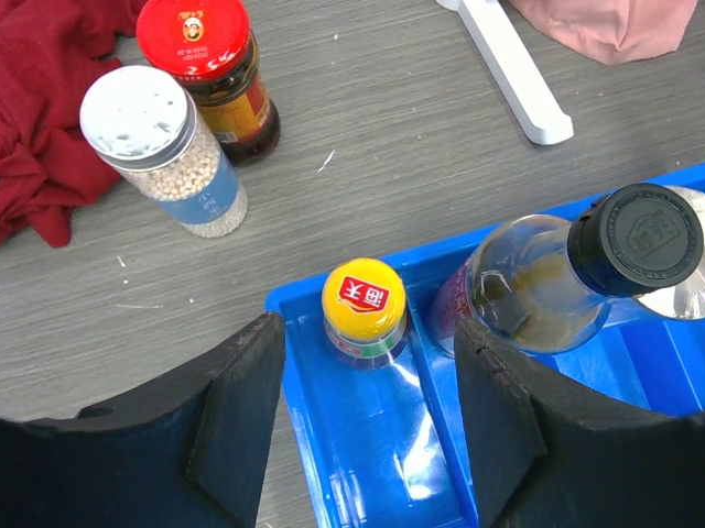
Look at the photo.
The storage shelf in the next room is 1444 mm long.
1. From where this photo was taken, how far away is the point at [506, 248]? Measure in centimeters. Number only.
20.6
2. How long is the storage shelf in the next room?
The storage shelf in the next room is 1444 mm long.
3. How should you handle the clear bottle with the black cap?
Grip it firmly but gently and keep it upright while lifting it.
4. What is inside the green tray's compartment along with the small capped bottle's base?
The tray is blue, not green.
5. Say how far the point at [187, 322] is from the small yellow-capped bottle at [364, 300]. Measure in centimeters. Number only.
23.8
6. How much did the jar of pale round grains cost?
Can't tell from the photo.
